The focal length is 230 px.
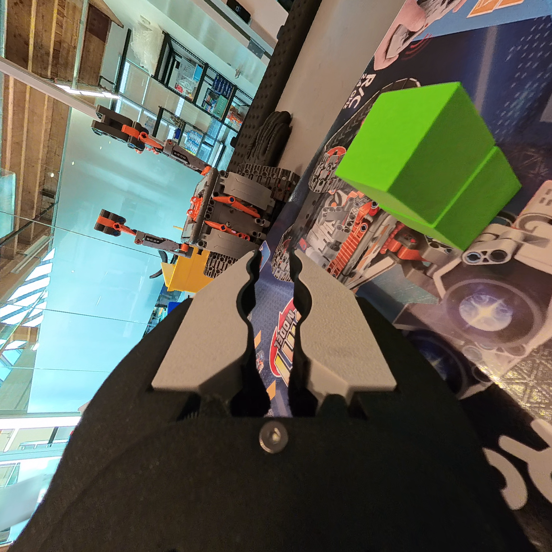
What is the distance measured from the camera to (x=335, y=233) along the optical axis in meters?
0.143

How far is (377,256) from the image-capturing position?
0.113 metres

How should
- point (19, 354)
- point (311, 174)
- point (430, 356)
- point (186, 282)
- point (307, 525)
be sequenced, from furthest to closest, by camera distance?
point (19, 354) → point (186, 282) → point (311, 174) → point (430, 356) → point (307, 525)

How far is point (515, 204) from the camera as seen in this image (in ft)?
0.247

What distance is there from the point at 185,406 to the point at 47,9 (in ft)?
19.923

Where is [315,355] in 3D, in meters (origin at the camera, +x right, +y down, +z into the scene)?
(0.012, 0.024, 0.071)

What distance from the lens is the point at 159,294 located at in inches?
105.10

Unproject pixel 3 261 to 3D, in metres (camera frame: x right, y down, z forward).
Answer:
(-3.639, -0.198, 3.090)

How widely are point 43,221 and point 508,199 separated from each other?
237.74 inches

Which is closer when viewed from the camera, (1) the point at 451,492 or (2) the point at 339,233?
(1) the point at 451,492

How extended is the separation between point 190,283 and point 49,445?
18.553 feet

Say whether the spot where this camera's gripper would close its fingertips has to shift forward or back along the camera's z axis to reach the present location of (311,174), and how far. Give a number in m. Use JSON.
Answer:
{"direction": "forward", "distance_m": 0.034}

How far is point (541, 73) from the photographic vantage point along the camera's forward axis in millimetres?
79

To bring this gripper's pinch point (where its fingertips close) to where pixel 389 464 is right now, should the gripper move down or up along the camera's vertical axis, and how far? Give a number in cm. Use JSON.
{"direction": "down", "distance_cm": 5.2}

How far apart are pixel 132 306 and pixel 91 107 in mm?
1797

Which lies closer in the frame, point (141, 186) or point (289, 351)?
point (289, 351)

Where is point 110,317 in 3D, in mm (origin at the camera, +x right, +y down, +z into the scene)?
(-1797, 449, 2519)

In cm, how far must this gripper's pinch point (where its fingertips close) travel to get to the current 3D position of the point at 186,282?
27.9

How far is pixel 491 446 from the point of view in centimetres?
6.6

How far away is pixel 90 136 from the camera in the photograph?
1629mm

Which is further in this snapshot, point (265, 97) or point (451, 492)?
point (265, 97)

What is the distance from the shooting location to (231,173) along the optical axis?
0.822 feet

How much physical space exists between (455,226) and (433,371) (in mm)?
46

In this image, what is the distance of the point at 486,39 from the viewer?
0.098 metres

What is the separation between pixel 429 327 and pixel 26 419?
4.660 meters

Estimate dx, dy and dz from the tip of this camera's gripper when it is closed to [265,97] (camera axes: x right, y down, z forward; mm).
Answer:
(-23, -371, 349)

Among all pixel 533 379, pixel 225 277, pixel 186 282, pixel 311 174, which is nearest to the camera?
pixel 533 379
